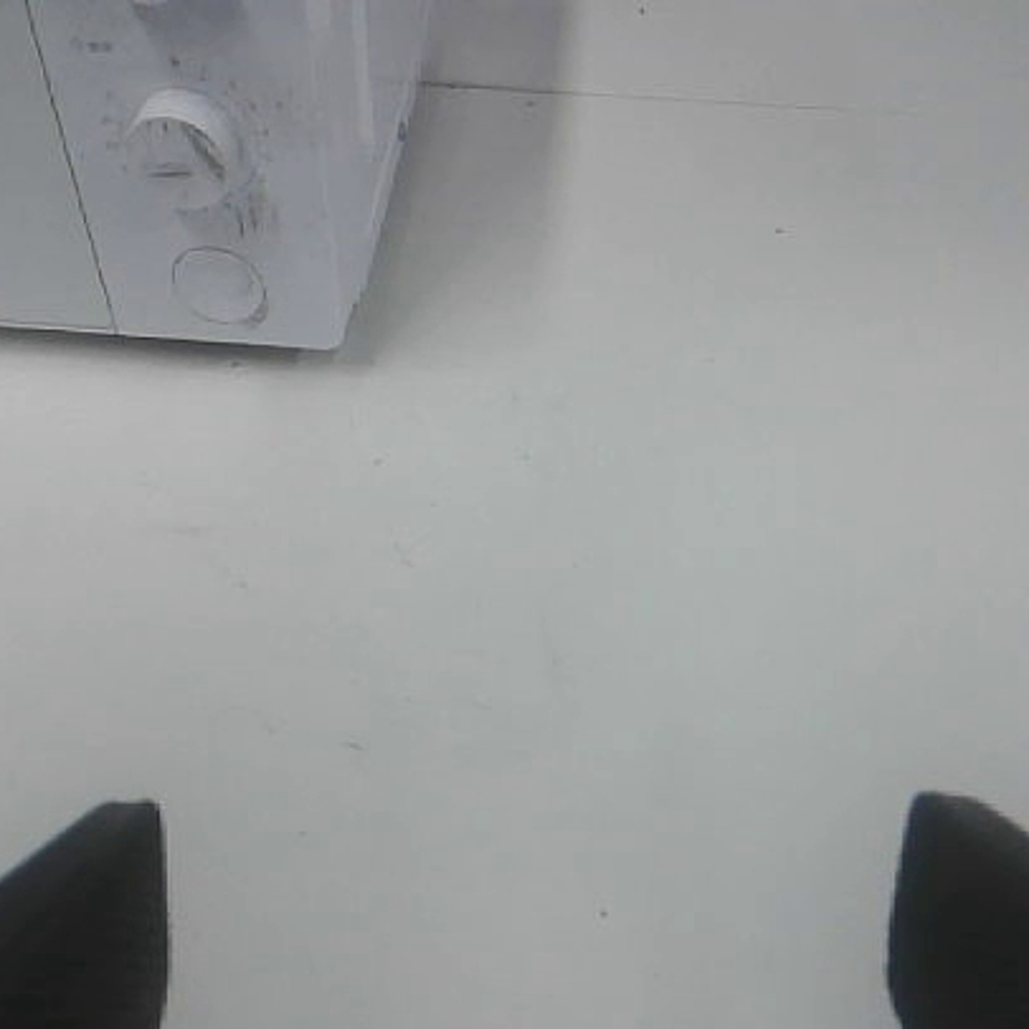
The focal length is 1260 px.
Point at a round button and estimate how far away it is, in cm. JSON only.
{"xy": [219, 285], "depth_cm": 49.9}
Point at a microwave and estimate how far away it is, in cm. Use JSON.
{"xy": [107, 166], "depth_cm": 46.2}
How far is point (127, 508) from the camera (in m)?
0.483
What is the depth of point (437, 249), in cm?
59.7
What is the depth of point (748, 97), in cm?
69.6
